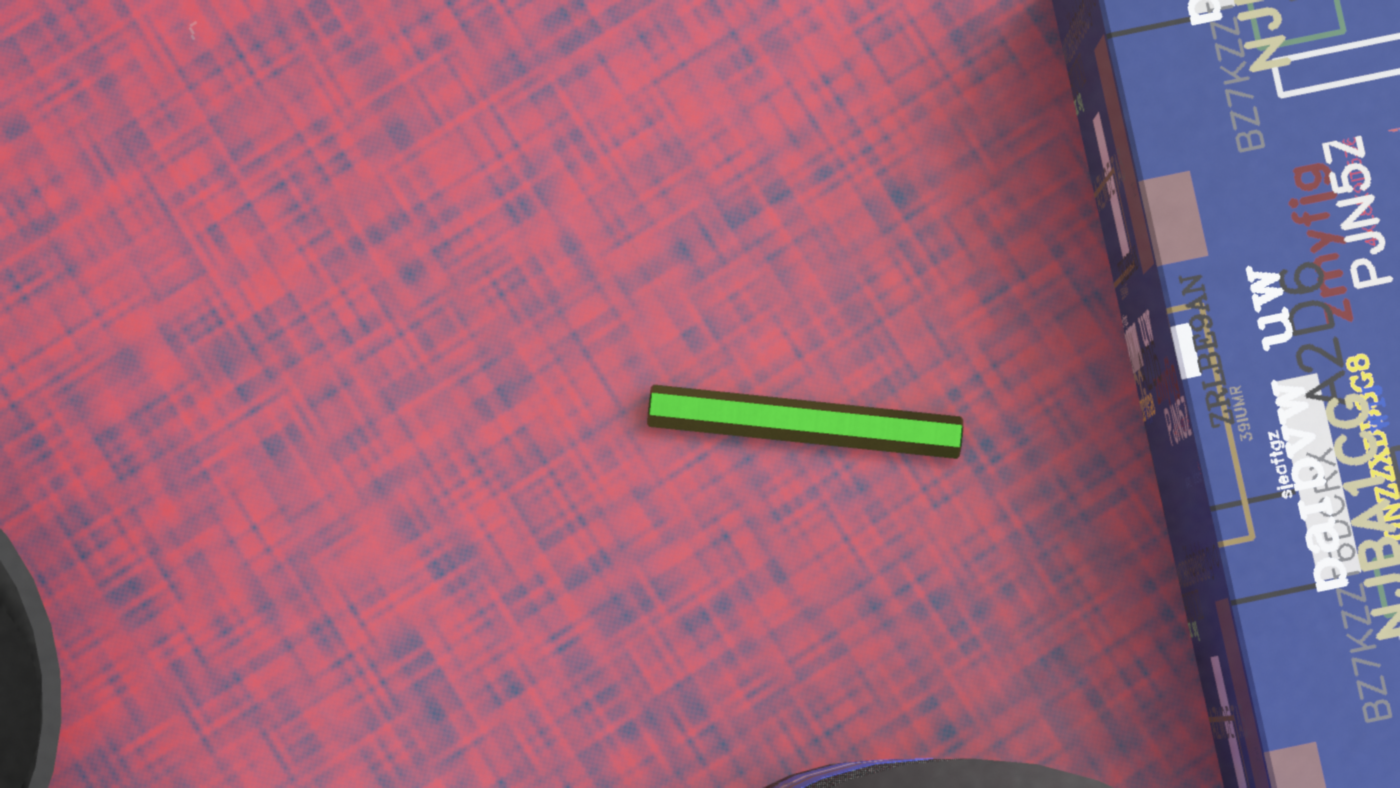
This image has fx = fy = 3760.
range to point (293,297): 690 mm.
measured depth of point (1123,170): 649 mm.
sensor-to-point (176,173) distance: 692 mm.
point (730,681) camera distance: 684 mm.
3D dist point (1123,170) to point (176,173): 175 mm.
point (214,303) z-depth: 690 mm.
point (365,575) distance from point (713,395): 71 mm.
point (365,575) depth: 685 mm.
